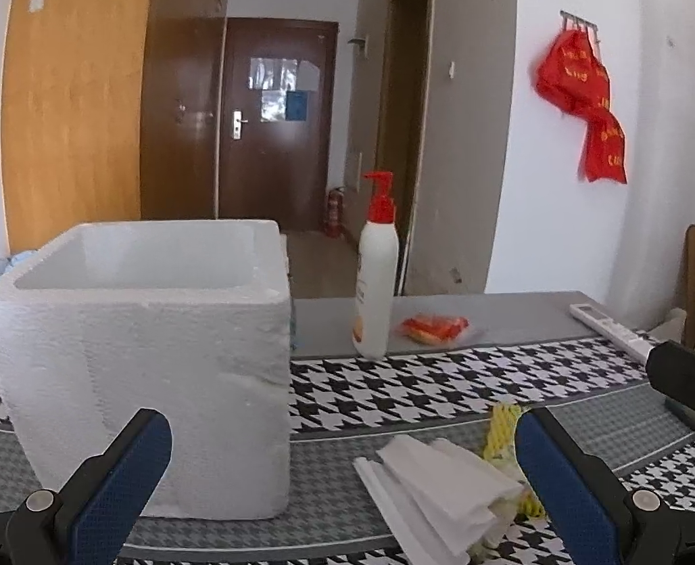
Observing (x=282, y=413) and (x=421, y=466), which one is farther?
(x=421, y=466)

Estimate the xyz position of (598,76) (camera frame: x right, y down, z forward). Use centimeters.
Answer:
(93.4, -76.6, 120.2)

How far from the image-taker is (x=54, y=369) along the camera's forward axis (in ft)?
0.573

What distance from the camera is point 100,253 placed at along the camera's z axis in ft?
0.989

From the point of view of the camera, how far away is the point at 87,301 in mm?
170

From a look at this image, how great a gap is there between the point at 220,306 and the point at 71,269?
169 millimetres

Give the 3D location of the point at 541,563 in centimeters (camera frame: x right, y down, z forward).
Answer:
(13.1, 18.7, 21.0)

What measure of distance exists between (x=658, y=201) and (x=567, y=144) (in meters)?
0.714

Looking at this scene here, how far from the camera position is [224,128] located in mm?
3532

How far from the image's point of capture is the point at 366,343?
17.72 inches

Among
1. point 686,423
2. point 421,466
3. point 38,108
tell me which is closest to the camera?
point 421,466

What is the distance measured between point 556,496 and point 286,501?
0.211 meters

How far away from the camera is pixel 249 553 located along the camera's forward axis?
217 mm

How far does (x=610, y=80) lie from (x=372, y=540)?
1853 millimetres

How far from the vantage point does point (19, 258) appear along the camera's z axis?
3.917ft

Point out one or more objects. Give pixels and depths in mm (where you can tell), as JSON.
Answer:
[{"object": "yellow net", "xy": [501, 428]}, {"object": "white foam box", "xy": [150, 360], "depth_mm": 185}, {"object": "white tissue", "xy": [441, 503], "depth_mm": 221}]

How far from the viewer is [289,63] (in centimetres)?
343.9
